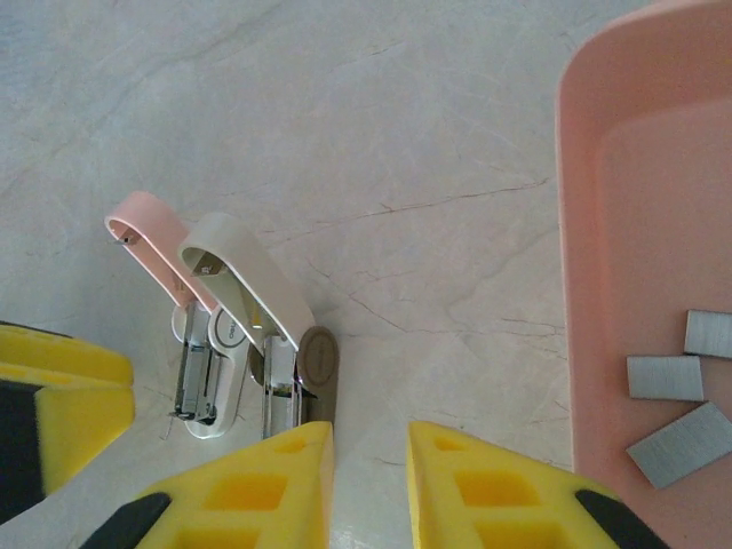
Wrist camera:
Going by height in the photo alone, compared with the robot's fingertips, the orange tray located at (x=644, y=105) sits higher.
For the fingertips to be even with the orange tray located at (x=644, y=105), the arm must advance 8 centimeters.
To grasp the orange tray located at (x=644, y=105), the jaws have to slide right.
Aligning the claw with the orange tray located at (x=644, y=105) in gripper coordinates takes 9 centimeters to the right and 6 centimeters up.
